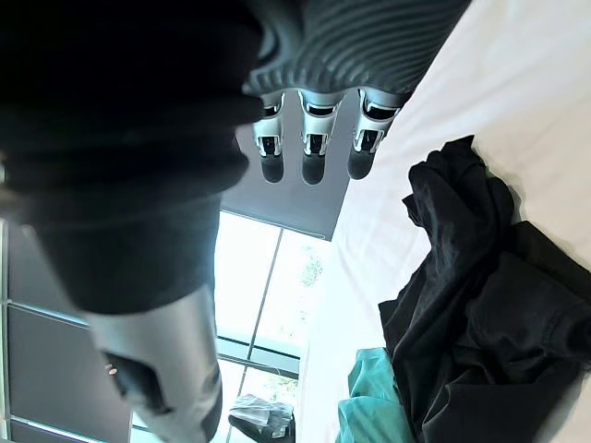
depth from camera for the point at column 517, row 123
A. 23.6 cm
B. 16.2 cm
A. 23.6 cm
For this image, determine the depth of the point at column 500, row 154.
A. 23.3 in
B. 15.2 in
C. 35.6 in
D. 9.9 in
D. 9.9 in
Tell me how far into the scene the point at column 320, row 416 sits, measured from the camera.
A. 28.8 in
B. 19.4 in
A. 28.8 in
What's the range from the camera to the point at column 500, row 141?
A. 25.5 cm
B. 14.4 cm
A. 25.5 cm
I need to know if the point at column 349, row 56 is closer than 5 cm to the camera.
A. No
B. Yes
A. No
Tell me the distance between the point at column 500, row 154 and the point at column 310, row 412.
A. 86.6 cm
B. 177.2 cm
A. 86.6 cm
